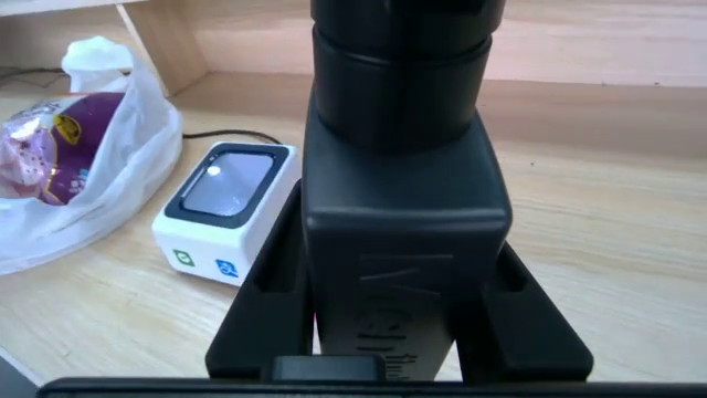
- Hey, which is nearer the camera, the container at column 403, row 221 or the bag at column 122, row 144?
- The container
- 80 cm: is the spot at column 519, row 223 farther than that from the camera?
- No
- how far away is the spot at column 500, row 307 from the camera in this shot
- 7.6 cm
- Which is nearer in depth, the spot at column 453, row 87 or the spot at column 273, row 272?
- The spot at column 453, row 87
